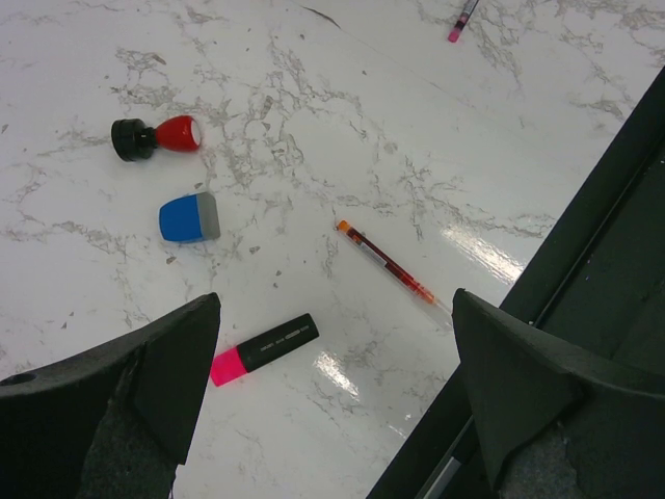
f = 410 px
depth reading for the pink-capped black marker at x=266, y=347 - 37 cm
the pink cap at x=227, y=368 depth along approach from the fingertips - 7 cm
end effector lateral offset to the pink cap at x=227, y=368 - Left by 10 cm
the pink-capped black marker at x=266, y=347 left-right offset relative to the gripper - Left by 6 cm
